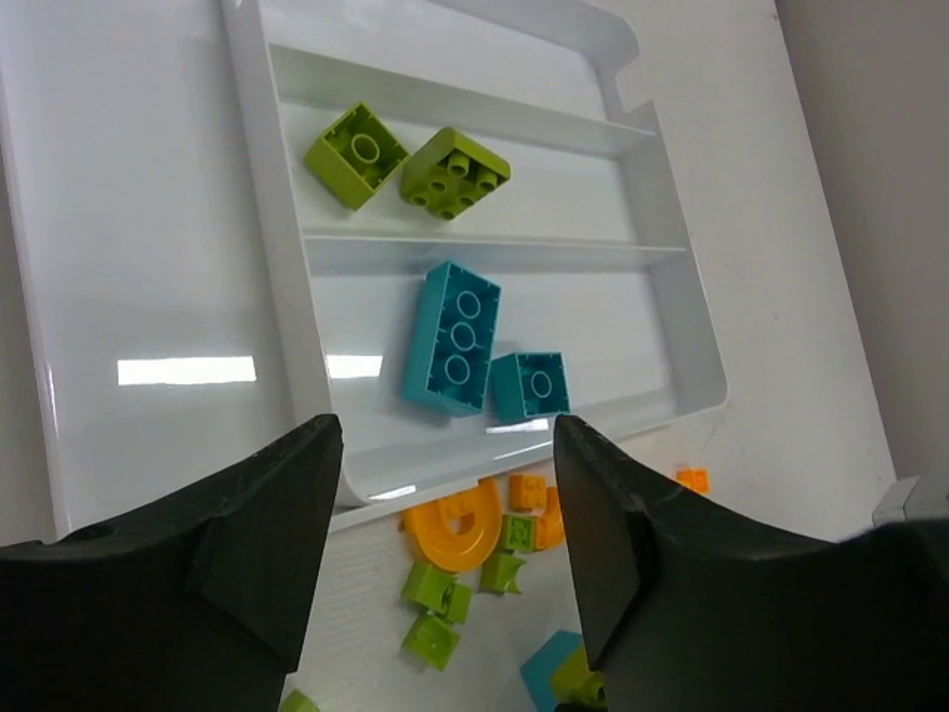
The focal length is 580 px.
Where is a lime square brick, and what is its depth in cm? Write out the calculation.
Position in the image: (353, 156)
Edges: (325, 186), (384, 127)
Size in pixels = √((384 - 325)² + (186 - 127)²) = 83 px
Actual size ≈ 3.7 cm
Depth = focal length · actual size / size in pixels = 580 · 3.7 / 83 = 25.9 cm
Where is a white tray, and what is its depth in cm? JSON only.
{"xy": [344, 333], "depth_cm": 25.0}
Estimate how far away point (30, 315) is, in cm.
18.4
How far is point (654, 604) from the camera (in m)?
0.071
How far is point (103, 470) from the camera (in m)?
0.190
